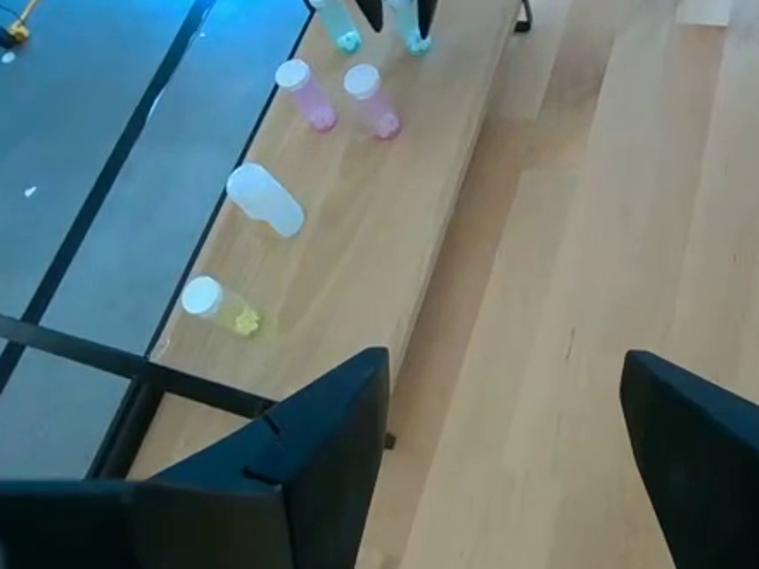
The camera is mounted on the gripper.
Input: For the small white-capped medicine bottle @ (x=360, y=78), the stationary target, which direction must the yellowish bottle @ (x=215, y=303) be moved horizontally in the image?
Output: right
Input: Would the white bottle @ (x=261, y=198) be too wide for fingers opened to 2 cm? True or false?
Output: true
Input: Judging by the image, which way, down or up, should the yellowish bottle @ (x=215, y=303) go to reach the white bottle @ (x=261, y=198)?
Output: up
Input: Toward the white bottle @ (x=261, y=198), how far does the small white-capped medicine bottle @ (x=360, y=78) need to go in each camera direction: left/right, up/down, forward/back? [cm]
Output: 7.0 cm left, 8.7 cm down and 0.4 cm back
